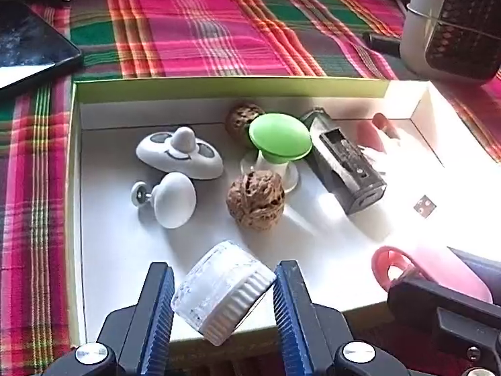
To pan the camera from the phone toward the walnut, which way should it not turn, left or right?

left

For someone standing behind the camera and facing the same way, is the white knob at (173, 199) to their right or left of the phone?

right

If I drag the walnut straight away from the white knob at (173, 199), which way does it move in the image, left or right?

right

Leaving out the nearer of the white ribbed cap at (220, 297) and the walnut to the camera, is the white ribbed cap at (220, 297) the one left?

no

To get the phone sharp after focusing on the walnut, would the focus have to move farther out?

yes

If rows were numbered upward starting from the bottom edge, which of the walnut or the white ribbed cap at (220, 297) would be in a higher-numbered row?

the walnut

